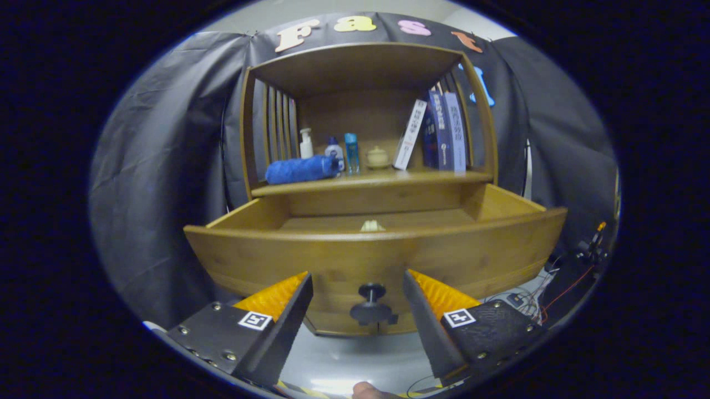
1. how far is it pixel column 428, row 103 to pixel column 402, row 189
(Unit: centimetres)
31.0
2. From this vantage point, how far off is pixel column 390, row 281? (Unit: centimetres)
14.6
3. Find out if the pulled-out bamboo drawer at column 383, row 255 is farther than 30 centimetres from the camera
No
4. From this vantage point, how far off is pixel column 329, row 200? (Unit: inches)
19.0
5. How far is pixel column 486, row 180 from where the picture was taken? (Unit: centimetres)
32.0
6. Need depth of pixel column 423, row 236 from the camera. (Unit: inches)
5.1
